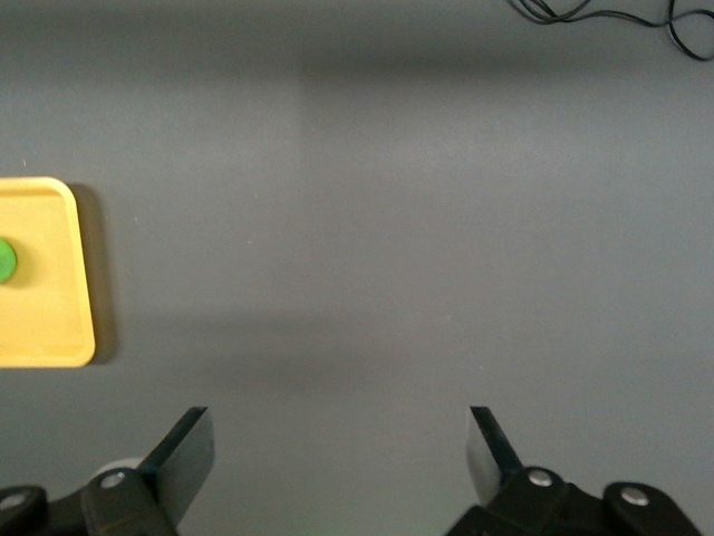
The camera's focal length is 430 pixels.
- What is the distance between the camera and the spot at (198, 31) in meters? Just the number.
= 0.549
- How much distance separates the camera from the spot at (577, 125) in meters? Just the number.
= 0.540
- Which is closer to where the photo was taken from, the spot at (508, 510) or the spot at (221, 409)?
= spot at (508, 510)
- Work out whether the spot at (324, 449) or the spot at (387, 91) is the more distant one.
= spot at (324, 449)
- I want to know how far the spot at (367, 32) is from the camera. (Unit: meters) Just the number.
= 0.537
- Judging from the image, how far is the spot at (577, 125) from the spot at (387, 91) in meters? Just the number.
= 0.243
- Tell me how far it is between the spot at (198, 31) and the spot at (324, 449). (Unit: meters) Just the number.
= 0.600
